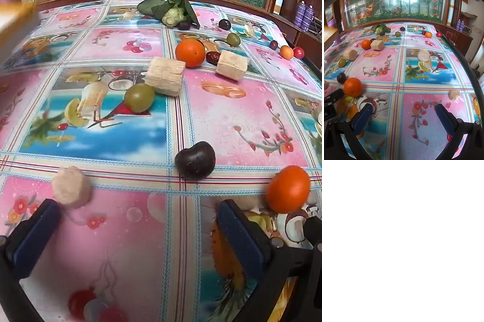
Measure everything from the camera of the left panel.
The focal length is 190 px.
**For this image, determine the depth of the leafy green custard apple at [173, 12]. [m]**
0.279 m

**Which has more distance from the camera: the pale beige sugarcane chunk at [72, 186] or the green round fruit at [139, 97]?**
the green round fruit

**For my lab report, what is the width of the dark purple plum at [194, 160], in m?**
0.027 m

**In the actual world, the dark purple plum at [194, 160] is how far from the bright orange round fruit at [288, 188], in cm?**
6.8 cm

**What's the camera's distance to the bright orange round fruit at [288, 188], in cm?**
9.2 cm

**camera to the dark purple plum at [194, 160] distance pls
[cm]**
11.5 cm

